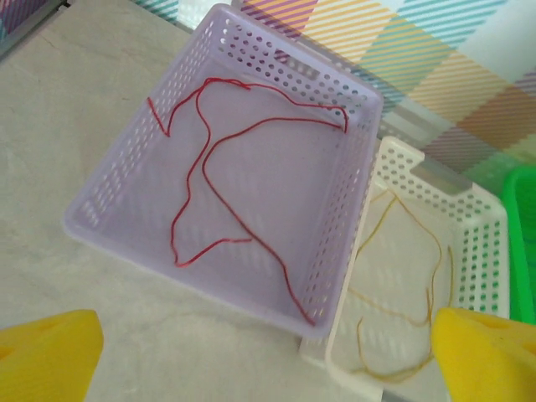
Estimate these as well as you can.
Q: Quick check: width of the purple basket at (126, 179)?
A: 25.4 cm
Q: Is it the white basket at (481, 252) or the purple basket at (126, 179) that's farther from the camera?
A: The white basket
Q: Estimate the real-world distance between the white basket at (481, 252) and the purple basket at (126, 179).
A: 46.6 cm
